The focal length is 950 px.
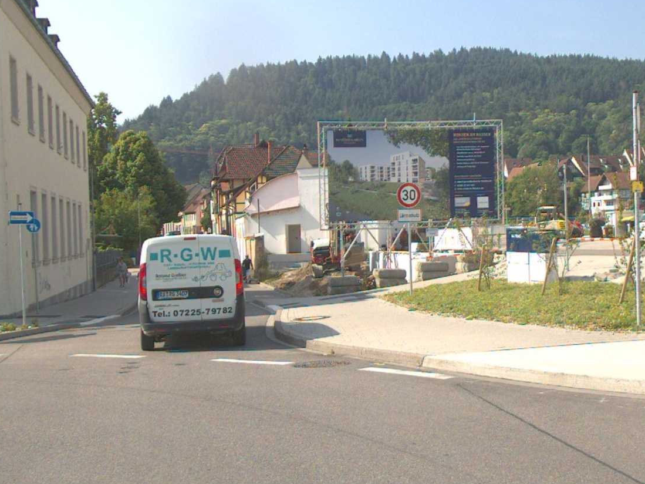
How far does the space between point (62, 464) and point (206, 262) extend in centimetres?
879

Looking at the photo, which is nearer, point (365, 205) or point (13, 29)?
point (13, 29)

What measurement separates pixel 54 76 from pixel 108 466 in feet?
108

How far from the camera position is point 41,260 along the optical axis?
32.2 metres

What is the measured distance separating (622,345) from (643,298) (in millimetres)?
4356

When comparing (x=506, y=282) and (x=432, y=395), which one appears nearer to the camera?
(x=432, y=395)

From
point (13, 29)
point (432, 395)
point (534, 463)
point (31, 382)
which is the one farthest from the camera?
point (13, 29)

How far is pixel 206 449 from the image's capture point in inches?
286

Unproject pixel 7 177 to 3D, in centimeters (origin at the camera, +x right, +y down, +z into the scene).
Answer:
(-864, -170, 2693)

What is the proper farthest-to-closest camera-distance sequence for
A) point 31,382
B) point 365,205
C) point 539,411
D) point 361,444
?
1. point 365,205
2. point 31,382
3. point 539,411
4. point 361,444

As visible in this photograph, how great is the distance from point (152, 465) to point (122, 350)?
9.42m

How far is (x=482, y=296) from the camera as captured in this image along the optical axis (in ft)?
61.9

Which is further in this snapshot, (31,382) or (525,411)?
(31,382)

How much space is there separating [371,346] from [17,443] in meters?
6.63

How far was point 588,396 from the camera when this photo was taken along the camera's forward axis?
9.25 meters

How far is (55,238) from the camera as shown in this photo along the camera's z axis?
36.8 metres

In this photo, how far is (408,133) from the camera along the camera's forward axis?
33.3 metres

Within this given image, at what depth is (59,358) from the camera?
48.8ft

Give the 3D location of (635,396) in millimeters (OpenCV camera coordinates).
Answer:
(3045, 1429, 9015)

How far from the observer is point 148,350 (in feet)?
51.9

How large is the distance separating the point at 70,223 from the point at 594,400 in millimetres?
35313

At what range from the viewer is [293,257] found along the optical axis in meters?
61.8

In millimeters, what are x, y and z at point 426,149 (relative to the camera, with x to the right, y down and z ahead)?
(3679, -3112, 33313)
